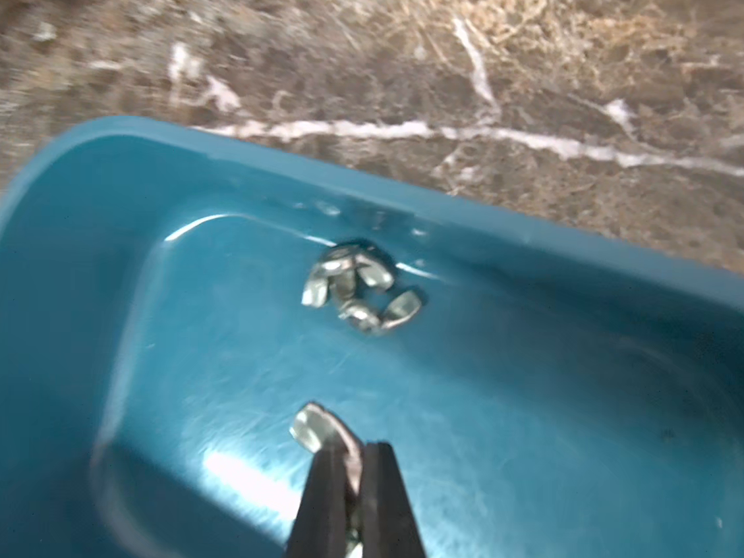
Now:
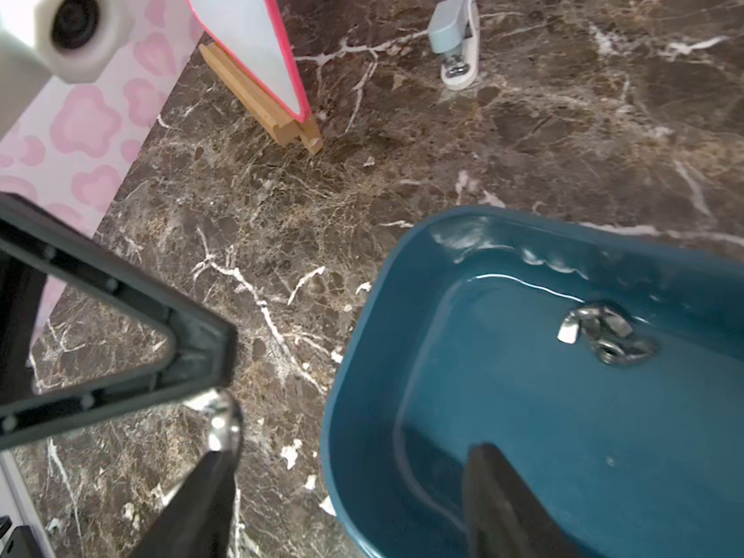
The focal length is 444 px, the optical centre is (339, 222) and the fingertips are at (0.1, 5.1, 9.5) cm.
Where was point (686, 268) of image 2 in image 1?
[440, 221]
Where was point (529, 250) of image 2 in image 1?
[241, 182]
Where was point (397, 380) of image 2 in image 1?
[96, 385]
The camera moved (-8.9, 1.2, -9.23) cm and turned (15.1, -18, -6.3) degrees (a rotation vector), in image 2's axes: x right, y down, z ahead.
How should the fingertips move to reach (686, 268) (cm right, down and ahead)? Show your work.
Same point in image 1: (440, 221)
Lens distortion: small
With the camera's turn undone = (440, 221) rotated by (-15.1, 18, 6.3) degrees = (605, 372)
Shift in y = 372 - 268 = 104 px
Pixels from centre = 372 - 222 = 150 px
Depth = (focal length · move down - pixels from centre · move ahead) / shift = (444 · 1.2 - 150 · (-9.23)) / 104 = (532.8 - (-1384.5)) / 104 = 1917.3 / 104 = 18.4 cm
Right of the camera = (x - centre x) · depth / focal length = (686 - 339) · 18.4 / 444 = 14.4 cm
Down from the camera = (y - centre y) · depth / focal length = (268 - 222) · 18.4 / 444 = 1.9 cm
From the fingertips = (right, down, depth) - fingertips = (14.4, 1.9, 18.4) - (0.1, 5.1, 9.5) = (14.3, -3.2, 8.9) cm
Between the fingers? no
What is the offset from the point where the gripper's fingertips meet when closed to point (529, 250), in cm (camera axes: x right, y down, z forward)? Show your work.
Same point in image 1: (241, 182)
Lens distortion: small
With the camera's turn undone = (241, 182) rotated by (-15.1, 18, 6.3) degrees = (381, 298)
Shift in x = 381 - 529 = -148 px
Pixels from centre = 381 - 339 = 42 px
Depth = (focal length · move right - pixels from centre · move ahead) / shift = (444 · (-8.9) - 42 · (-9.23)) / (-148) = (-3951.6 - (-387.66)) / (-148) = -3563.94 / (-148) = 24.1 cm
Right of the camera = (x - centre x) · depth / focal length = (529 - 339) · 24.1 / 444 = 10.3 cm
Down from the camera = (y - centre y) · depth / focal length = (250 - 222) · 24.1 / 444 = 1.5 cm
From the fingertips = (right, down, depth) - fingertips = (10.3, 1.5, 24.1) - (0.1, 5.1, 9.5) = (10.2, -3.6, 14.6) cm
Between the fingers? no
